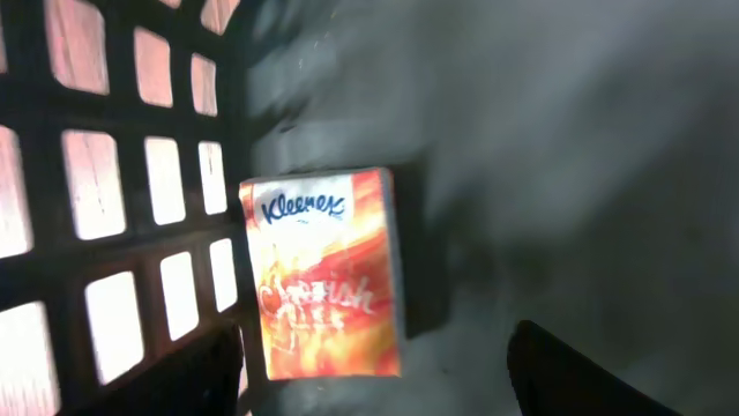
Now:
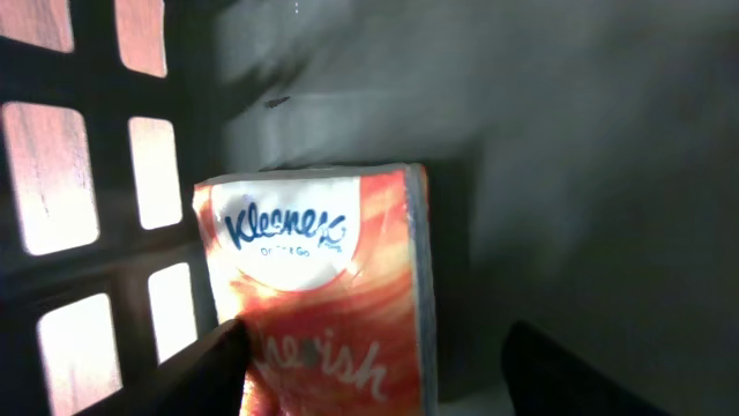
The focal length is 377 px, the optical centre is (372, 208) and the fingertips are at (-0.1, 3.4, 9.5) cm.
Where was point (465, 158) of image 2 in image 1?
[418, 164]
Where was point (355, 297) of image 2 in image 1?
[350, 249]
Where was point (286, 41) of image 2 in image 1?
[293, 87]
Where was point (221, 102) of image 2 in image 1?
[250, 129]
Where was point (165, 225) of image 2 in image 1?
[219, 212]
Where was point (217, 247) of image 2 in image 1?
[254, 224]
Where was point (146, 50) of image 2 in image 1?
[206, 98]
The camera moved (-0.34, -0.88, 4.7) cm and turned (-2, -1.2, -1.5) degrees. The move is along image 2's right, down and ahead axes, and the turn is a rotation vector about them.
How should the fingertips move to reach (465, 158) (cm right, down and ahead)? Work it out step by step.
In image 1: (418, 164)
Lens distortion: small
With the camera's turn undone = (418, 164) rotated by (2, 1.2, 1.5) degrees = (428, 152)
Parallax in x = 428 − 465 = -37 px
Pixels from centre = 428 − 372 = 56 px
Depth = (focal length × move right − pixels from centre × move ahead) ÷ parallax = (377 × (-0.34) − 56 × 4.7) ÷ (-37) = (-128.18 − 263.2) ÷ (-37) = -391.38 ÷ (-37) = 10.6 cm
Right of the camera = (x − centre x) × depth ÷ focal length = (465 − 372) × 10.6 ÷ 377 = 2.6 cm
Down from the camera = (y − centre y) × depth ÷ focal length = (158 − 208) × 10.6 ÷ 377 = -1.4 cm
Offset = (right, down, depth) − fingertips = (2.6, -1.4, 10.6) − (-0.1, 3.4, 9.5) = (2.7, -4.8, 1.1) cm
Between the fingers? no
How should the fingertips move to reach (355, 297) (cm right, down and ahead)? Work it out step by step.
In image 1: (350, 249)
Lens distortion: small
With the camera's turn undone = (350, 249) rotated by (2, 1.2, 1.5) degrees = (357, 235)
Parallax in y = 235 − 297 = -62 px
Pixels from centre = 235 − 208 = 27 px
Depth = (focal length × move down − pixels from centre × move ahead) ÷ parallax = (377 × (-0.88) − 27 × 4.7) ÷ (-62) = (-331.76 − 126.9) ÷ (-62) = -458.66 ÷ (-62) = 7.4 cm
Right of the camera = (x − centre x) × depth ÷ focal length = (355 − 372) × 7.4 ÷ 377 = -0.3 cm
Down from the camera = (y − centre y) × depth ÷ focal length = (297 − 208) × 7.4 ÷ 377 = 1.7 cm
Offset = (right, down, depth) − fingertips = (-0.3, 1.7, 7.4) − (-0.1, 3.4, 9.5) = (-0.2, -1.7, -2.1) cm
Between the fingers? no
